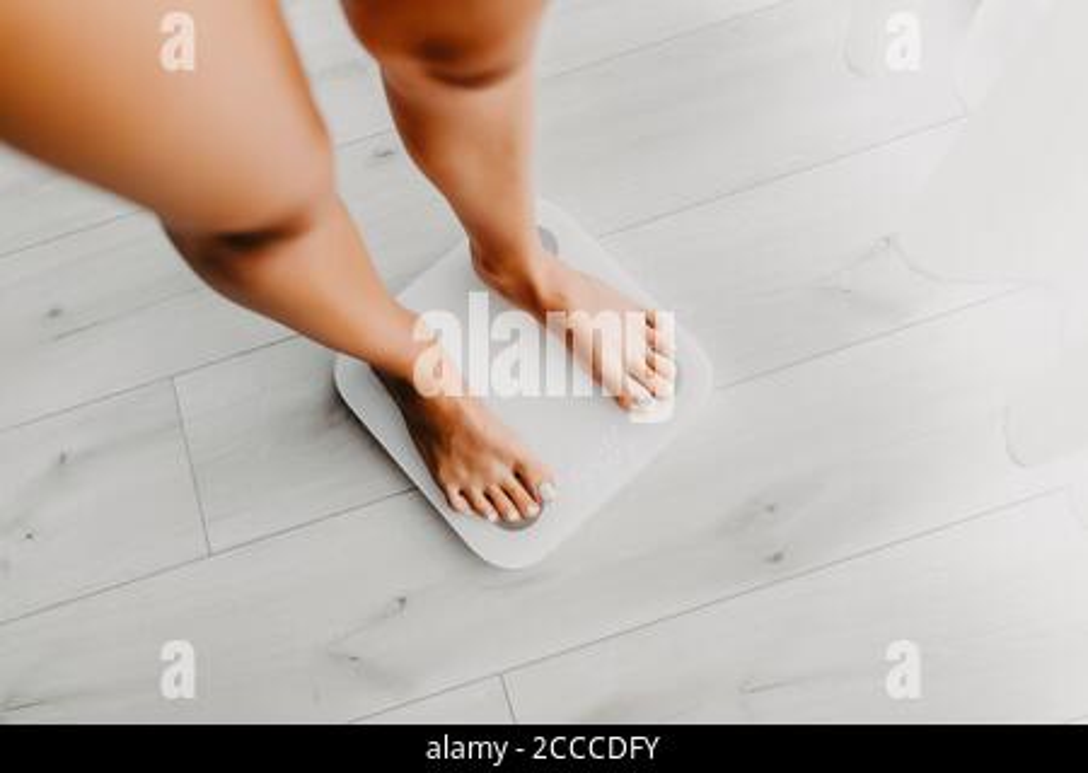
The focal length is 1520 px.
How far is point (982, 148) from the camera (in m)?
1.166
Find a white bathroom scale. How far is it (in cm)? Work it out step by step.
Position in the image: (530, 407)
Opposite edges: (400, 295), (632, 479)
Apparent size = sqrt((632 - 400)^2 + (479 - 295)^2) = 296 px
True size: about 27.0 cm
Distance = focal length * true size / apparent size = 1520 * 27.0 / 296 = 138.6 cm
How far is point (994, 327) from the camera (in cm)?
141.1
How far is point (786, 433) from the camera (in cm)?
139.5
